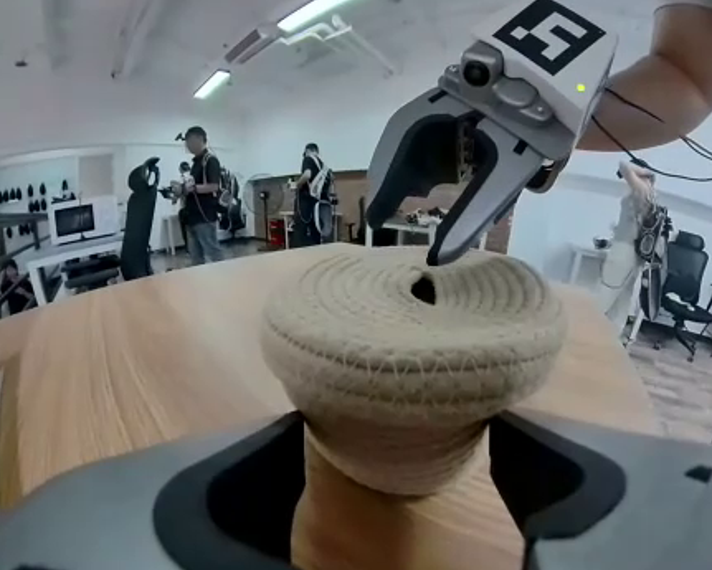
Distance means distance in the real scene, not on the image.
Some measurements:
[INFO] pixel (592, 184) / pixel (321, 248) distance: 2.91 metres.
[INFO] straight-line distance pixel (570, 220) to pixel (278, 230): 4.55 metres.
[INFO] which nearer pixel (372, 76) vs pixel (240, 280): Pixel (240, 280).
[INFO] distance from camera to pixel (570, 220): 2.08 metres.
